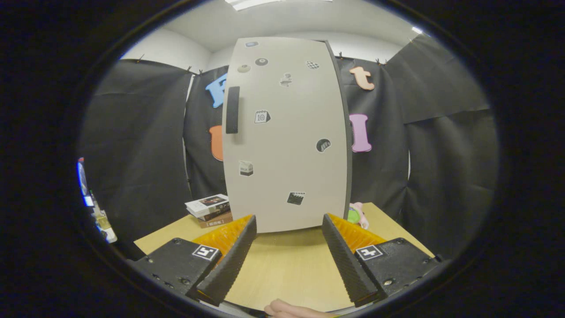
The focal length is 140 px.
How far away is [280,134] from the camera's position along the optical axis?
1.178ft

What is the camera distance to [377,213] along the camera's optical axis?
0.67 metres

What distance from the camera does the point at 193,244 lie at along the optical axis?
0.07 metres

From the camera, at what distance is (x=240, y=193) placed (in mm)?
365

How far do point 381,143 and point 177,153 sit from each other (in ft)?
5.18

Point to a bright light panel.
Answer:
[247, 3]

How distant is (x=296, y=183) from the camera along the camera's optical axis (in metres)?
0.37

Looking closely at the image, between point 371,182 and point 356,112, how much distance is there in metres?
0.59

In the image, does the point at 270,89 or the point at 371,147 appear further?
the point at 371,147

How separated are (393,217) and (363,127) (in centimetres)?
88.6

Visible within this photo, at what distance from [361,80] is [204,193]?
166.6 centimetres

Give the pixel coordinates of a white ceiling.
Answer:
[282,20]

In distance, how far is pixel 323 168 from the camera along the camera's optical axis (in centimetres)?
36.8

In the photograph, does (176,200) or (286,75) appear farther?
(176,200)

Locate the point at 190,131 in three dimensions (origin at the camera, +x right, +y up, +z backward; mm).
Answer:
(-804, 276, -965)

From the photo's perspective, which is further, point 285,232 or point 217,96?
point 217,96

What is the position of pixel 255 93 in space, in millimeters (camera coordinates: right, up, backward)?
(-87, 213, -348)

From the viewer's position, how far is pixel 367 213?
0.69 meters

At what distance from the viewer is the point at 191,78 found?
915 millimetres
